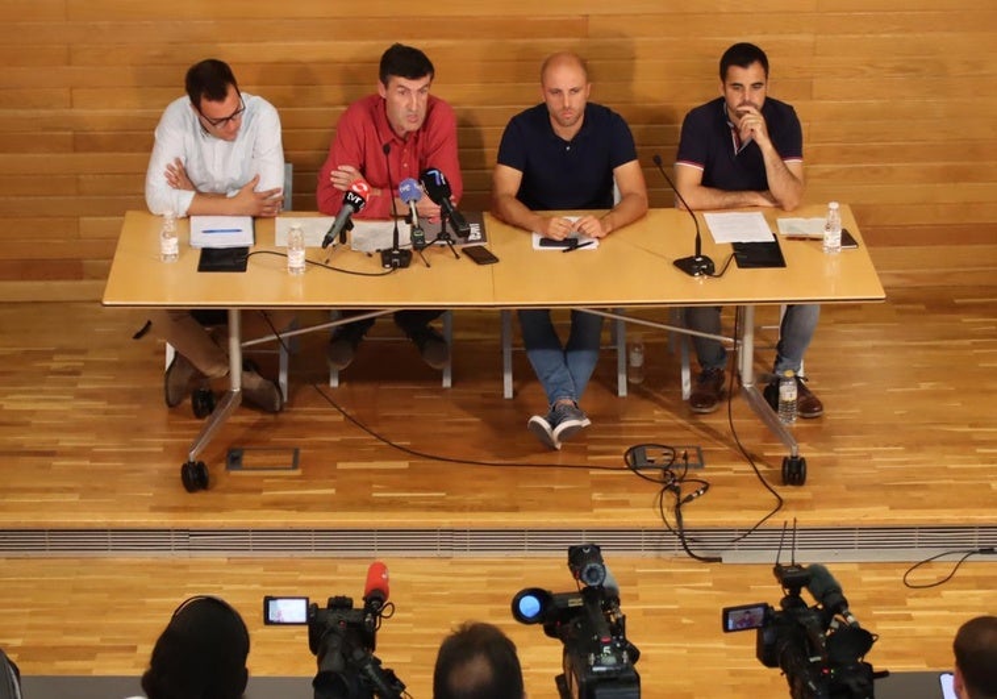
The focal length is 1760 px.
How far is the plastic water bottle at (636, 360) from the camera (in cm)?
701.6
